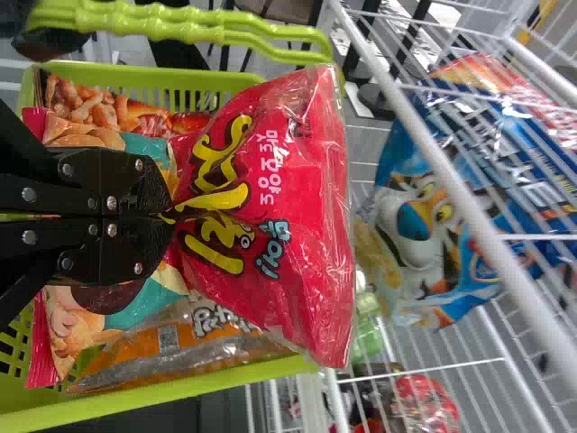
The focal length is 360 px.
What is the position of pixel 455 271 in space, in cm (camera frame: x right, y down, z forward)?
(17.5, 6.2, 37.9)

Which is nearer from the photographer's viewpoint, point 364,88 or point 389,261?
point 389,261

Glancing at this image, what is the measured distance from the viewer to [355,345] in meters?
0.663

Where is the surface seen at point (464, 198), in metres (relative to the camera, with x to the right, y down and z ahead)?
(0.101, -0.010, 0.208)

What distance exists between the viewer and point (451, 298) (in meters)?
0.398

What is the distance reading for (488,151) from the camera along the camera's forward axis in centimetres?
37.0

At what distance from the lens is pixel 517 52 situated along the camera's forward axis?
45.0 cm

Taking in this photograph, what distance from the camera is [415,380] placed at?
1.568 feet

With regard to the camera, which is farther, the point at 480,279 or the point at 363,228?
the point at 363,228

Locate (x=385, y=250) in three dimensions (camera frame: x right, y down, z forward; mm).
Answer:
(117, 46, 450)

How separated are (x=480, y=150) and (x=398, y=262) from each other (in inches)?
6.15

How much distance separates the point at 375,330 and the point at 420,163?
398 mm

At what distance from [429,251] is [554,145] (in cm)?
16.3

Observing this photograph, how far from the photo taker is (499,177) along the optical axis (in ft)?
1.164

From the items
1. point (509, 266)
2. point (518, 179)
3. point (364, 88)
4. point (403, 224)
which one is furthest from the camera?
point (364, 88)

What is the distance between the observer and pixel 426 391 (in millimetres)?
473

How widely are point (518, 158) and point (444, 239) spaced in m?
0.110

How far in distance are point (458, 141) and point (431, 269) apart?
147 millimetres

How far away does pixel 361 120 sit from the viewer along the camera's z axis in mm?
2085

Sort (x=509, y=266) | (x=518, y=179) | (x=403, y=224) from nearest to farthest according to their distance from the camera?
(x=509, y=266) < (x=518, y=179) < (x=403, y=224)

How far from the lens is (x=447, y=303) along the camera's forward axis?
413mm

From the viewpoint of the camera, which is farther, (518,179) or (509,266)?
(518,179)

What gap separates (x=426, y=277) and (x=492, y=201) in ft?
0.359
